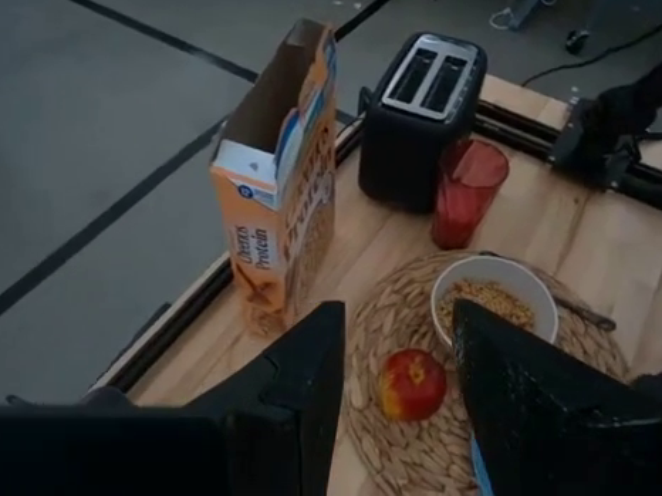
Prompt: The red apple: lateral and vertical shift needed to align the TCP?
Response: The offset is 41 millimetres to the right and 243 millimetres down.

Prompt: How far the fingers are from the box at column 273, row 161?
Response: I estimate 258 millimetres.

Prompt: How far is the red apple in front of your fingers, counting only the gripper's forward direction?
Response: Roughly 318 millimetres.

